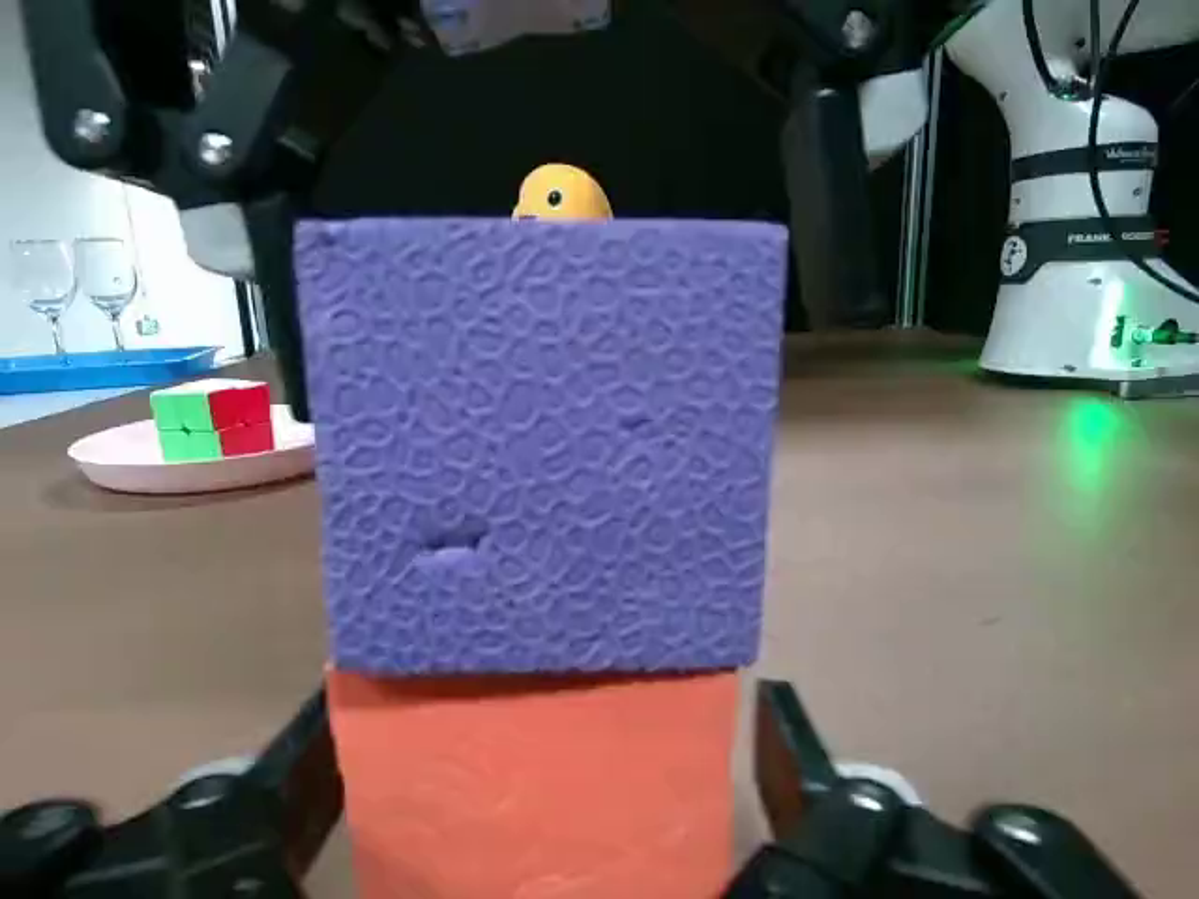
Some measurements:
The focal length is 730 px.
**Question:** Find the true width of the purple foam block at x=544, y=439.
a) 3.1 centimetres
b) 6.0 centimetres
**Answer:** b

